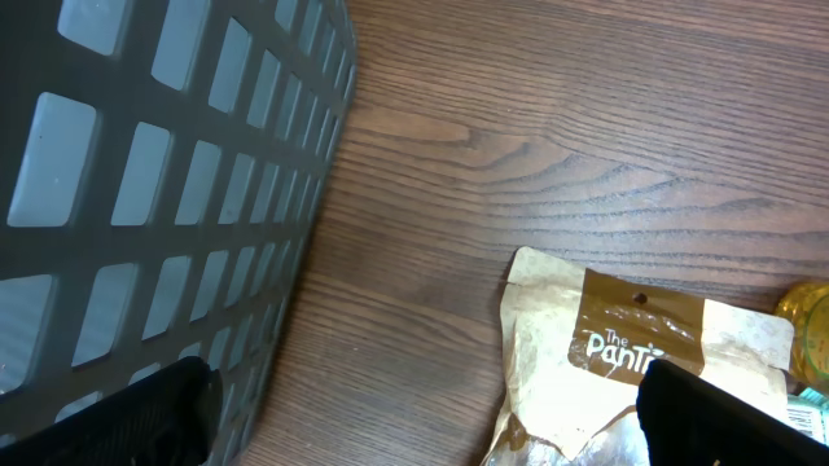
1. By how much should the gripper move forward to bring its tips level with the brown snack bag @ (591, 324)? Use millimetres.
123mm.
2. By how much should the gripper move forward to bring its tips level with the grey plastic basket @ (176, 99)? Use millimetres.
56mm.
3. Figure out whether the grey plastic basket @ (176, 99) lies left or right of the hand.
Left.
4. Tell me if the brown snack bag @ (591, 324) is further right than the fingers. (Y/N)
Y.
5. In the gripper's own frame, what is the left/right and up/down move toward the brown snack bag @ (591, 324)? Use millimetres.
101mm right, then 80mm down.
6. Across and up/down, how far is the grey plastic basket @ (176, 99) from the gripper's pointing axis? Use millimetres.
69mm left, then 54mm up.
